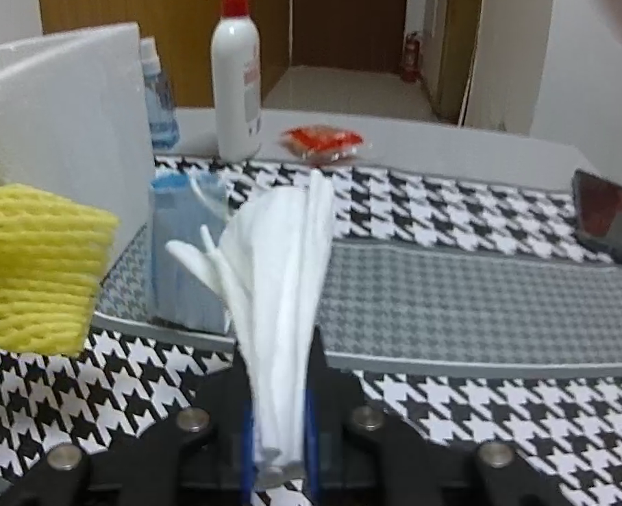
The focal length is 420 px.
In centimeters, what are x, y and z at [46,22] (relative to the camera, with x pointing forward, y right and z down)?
(125.2, -105.5, -92.1)

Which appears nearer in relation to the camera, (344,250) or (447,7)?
(344,250)

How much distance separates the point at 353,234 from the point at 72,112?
0.733 feet

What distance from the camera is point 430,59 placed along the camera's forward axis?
2922 millimetres

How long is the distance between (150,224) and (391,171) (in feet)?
0.897

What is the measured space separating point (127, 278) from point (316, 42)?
381.1 centimetres

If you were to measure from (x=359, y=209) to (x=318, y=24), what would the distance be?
3.688 m

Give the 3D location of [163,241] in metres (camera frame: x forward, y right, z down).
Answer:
(0.221, -0.081, -0.006)

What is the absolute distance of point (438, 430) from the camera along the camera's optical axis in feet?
0.652

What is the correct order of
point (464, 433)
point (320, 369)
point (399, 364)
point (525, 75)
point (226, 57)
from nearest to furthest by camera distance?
point (320, 369) → point (464, 433) → point (399, 364) → point (226, 57) → point (525, 75)

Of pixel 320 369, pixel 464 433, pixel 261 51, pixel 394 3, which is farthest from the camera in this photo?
pixel 394 3

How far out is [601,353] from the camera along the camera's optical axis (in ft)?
0.768

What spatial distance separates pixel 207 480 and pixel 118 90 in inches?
10.43

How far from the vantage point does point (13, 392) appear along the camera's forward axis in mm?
193

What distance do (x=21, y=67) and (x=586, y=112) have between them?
1.509 m

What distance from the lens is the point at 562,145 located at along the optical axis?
1.711 ft

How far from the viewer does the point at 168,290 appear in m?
0.236

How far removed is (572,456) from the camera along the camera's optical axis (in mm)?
178

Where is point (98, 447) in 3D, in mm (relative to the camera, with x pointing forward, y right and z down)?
(177, -106, 101)

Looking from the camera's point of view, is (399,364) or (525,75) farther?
(525,75)

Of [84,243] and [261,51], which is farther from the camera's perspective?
[261,51]

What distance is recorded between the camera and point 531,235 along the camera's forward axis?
34.1 cm

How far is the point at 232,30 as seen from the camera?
34.8 centimetres
